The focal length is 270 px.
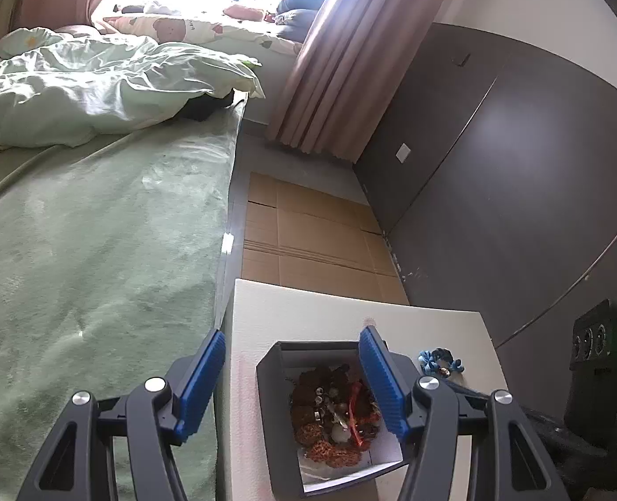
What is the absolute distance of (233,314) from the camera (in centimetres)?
25.5

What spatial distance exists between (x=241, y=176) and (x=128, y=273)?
3.575ft

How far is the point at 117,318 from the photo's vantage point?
0.639 ft

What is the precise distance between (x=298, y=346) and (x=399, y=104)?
158.5cm

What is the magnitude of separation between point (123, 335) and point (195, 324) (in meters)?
0.07

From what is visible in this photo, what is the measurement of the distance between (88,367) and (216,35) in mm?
1628

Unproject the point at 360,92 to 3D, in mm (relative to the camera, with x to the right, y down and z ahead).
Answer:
(312, -918, 1365)

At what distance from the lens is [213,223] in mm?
349

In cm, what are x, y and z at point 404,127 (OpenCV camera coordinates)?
(53.2, -67.5, 131.9)

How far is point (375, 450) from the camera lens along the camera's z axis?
19.8 centimetres

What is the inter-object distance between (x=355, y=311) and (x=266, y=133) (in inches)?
57.10

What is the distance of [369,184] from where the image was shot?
1.57 m

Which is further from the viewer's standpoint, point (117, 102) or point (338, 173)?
point (338, 173)

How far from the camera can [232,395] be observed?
0.654ft

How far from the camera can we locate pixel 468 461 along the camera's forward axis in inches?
8.76

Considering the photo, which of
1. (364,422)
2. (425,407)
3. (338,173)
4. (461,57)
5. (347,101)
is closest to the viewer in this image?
(425,407)

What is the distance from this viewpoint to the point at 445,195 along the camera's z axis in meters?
1.01

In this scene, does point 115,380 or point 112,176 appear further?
point 112,176

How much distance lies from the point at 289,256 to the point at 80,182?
30.85 inches

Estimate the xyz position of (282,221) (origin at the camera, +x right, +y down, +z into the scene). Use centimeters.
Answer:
(-11.0, -12.2, 113.1)

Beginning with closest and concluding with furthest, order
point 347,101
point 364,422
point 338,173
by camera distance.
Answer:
point 364,422, point 347,101, point 338,173

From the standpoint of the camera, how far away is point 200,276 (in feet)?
0.91

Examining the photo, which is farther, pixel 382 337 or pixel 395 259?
pixel 395 259
